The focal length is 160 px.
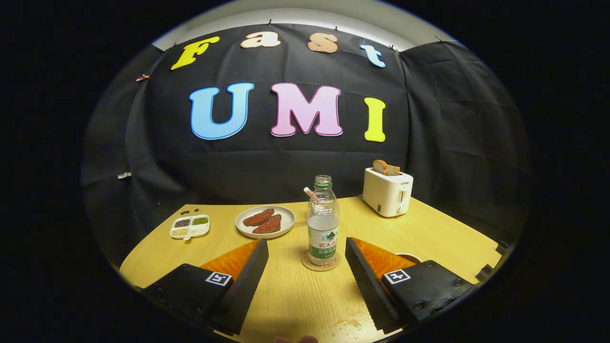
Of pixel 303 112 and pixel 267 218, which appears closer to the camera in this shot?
pixel 267 218

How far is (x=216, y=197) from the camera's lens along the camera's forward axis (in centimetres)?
60.2

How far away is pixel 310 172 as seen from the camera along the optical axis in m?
0.711

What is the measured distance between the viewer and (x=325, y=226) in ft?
0.808

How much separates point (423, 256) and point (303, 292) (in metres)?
0.304

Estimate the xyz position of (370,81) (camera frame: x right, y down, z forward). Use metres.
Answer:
(0.366, -0.668, 0.721)

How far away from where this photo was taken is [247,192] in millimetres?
639

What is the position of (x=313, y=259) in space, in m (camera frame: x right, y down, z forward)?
(0.008, 0.193, 0.280)

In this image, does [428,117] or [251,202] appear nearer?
[251,202]

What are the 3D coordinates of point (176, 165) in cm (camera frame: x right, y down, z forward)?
(-59.8, -6.3, 51.0)

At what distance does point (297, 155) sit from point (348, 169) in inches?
10.93

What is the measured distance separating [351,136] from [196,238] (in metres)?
0.808

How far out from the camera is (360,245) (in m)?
0.121

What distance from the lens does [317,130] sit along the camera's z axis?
2.228 ft

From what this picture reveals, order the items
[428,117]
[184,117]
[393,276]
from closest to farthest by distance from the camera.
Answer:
[393,276], [184,117], [428,117]

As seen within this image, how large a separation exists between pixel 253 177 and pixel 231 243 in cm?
36.1

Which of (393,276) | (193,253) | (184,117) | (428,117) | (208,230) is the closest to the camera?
(393,276)

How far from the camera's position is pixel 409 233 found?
376mm

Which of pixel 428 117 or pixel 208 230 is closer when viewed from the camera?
pixel 208 230

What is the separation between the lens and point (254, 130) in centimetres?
59.3

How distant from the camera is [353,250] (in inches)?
4.48

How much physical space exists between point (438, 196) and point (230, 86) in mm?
1363

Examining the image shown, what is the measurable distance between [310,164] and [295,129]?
18.9 cm
